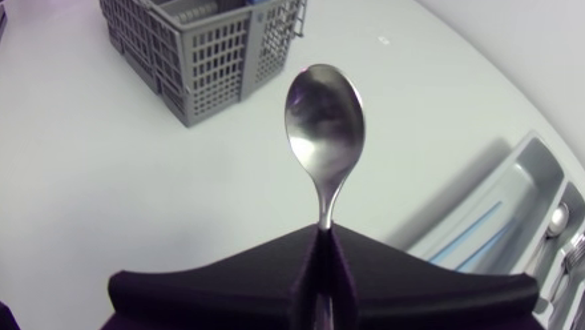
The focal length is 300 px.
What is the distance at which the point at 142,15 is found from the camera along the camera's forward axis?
0.22 metres

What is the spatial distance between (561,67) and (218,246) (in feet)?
2.23

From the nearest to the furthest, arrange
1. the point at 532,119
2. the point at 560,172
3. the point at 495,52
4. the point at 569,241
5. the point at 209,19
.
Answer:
the point at 209,19 < the point at 569,241 < the point at 560,172 < the point at 532,119 < the point at 495,52

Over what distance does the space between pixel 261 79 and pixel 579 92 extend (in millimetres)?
617

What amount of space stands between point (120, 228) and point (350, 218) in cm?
20.3

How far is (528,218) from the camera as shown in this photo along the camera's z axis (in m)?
0.29

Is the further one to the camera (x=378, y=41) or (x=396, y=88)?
(x=378, y=41)

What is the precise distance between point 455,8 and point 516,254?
0.58 metres

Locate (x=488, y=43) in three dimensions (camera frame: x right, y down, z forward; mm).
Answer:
(432, -272, 531)

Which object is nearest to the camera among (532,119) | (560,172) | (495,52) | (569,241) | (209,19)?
(209,19)

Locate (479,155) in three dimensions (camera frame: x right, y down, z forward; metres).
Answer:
(0.251, -0.011, 0.353)

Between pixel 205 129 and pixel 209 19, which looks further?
pixel 205 129

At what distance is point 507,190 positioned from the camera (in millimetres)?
328

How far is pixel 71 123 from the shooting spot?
261mm

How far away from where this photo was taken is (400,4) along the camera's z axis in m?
0.58

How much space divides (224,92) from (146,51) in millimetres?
89

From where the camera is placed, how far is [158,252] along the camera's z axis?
21.9 centimetres

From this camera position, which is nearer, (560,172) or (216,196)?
(216,196)

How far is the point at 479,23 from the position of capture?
52.6 cm

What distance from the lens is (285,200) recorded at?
0.27 meters

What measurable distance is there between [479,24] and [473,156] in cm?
39.2

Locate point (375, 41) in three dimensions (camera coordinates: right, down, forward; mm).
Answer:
(132, -200, 450)

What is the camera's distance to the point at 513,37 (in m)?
0.47
